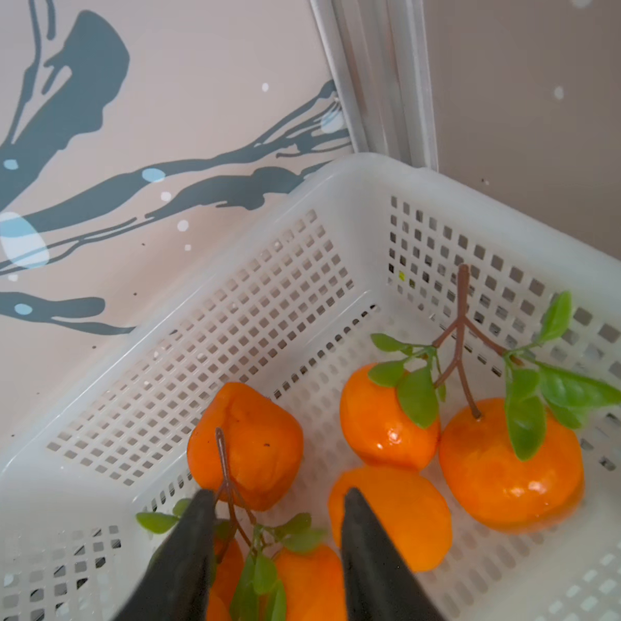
Viewed through the wrist-mounted camera, the white perforated plastic basket @ (372, 177) is displaced vertically from the gripper's boresight by 5.7 centimeters up.
Looking down the gripper's axis, the fingertips are behind the white perforated plastic basket @ (372, 177) by 17.6 centimeters.
To bring the tool in line with the white perforated plastic basket @ (372, 177), nudge it right.
